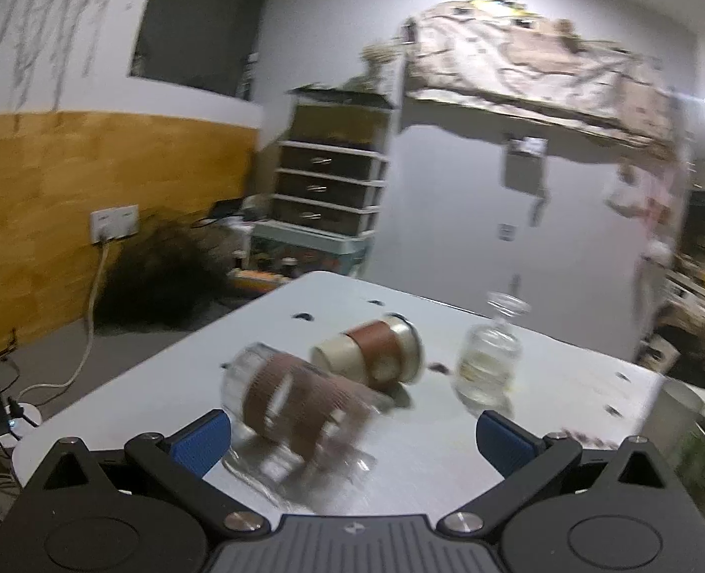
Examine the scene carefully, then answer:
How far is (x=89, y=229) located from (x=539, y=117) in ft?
4.551

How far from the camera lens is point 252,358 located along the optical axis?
299mm

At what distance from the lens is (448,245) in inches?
51.19

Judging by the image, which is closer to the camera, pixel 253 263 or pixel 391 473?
pixel 391 473

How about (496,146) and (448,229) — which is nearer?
(496,146)

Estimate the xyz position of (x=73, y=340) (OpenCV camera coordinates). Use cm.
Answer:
(-66.6, 10.8, 70.0)

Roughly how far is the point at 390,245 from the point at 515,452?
4.206ft

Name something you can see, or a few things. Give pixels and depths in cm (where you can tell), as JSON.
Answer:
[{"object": "white table", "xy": [578, 376], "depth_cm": 53.2}, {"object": "clear glass cup", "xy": [300, 406]}, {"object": "paper coffee cup", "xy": [371, 352], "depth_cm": 37.5}, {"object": "glass bottle", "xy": [486, 361]}]

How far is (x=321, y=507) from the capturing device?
24.5cm

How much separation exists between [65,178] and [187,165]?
1.496 feet

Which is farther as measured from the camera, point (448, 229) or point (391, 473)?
point (448, 229)

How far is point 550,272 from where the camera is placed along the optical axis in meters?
1.190

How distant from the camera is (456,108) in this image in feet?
3.817

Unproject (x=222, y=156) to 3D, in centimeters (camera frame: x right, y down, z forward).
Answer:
(-46.9, -48.4, 125.0)

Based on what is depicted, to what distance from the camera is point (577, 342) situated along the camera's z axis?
119.6 cm

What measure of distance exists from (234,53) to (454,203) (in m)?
1.039

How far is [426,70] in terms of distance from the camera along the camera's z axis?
3.671 feet

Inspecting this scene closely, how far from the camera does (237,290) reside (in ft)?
3.411
